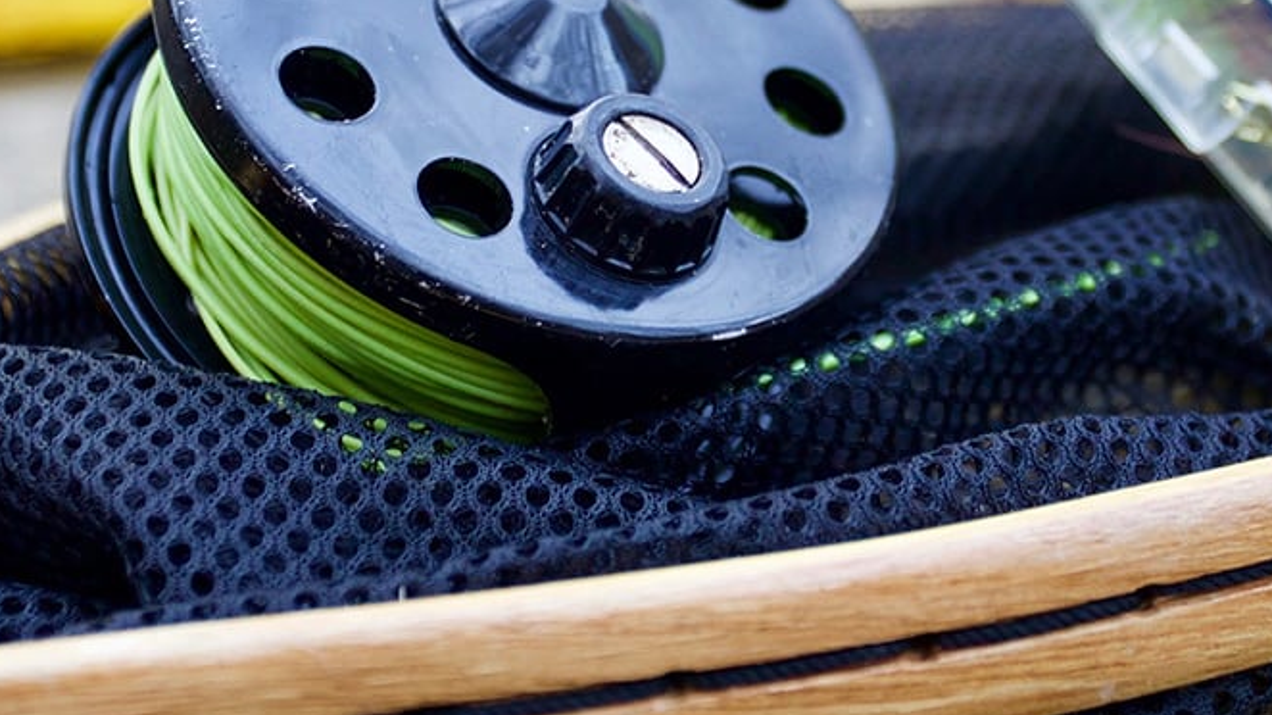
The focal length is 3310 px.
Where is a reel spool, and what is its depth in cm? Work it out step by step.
Position in the image: (485, 91)
Opposite edges: (118, 43), (894, 154)
Span in the image = √((894 − 118)² + (154 − 43)²) = 784 px
True span ≈ 8.3 cm
Distance = focal length × true span / span in the image = 3310 × 8.3 / 784 = 35.0 cm
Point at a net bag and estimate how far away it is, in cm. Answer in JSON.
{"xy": [813, 439], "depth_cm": 34.4}
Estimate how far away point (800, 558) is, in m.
0.309
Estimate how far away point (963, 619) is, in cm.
31.3
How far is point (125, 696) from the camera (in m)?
0.295
